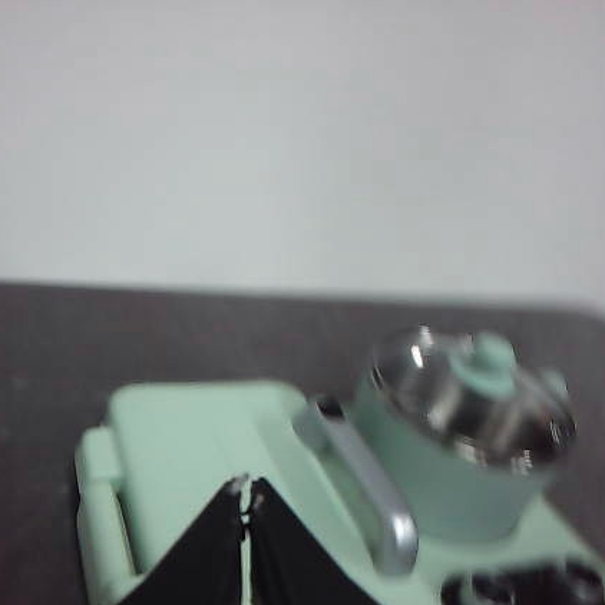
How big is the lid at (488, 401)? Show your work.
True span ≈ 14.8 cm
Edges: (391, 338), (564, 451)
Apparent span = √((564 − 391)² + (451 − 338)²) = 207 px
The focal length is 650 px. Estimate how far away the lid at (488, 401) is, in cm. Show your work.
Depth = focal length × true span ÷ apparent span = 650 × 14.8 ÷ 207 = 46.5 cm
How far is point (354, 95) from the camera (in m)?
0.782
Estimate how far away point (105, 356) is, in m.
0.679
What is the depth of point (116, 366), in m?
0.668
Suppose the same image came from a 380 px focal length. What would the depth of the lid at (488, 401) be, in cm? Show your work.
Depth = focal length × true span ÷ apparent span = 380 × 14.8 ÷ 207 = 27.2 cm
